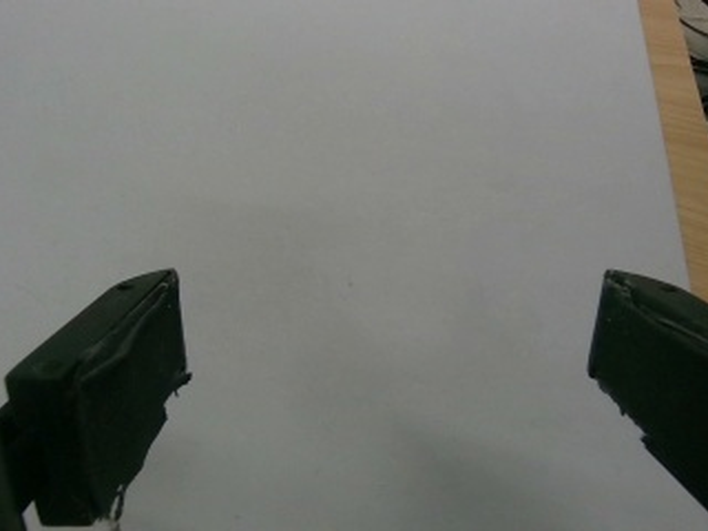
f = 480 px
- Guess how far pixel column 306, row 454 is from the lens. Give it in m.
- I'd say 0.137 m.
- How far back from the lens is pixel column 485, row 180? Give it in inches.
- Roughly 8.0 in.
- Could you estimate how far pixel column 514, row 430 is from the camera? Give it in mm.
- Pixel column 514, row 430 sits about 147 mm away.
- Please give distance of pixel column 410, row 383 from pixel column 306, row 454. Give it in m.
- Best guess: 0.039 m.
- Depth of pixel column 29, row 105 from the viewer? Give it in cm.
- The depth is 20.7 cm.
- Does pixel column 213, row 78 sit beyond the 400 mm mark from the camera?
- No.
